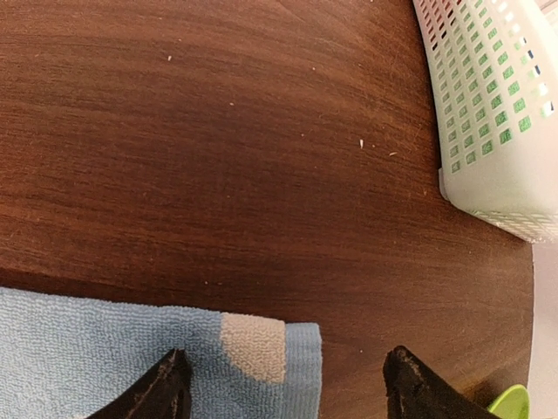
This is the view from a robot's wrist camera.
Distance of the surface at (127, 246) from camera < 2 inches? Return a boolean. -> false
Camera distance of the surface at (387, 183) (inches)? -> 6.1 inches
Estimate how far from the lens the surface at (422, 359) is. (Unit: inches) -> 5.6 inches
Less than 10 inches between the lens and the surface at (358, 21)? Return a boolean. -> true
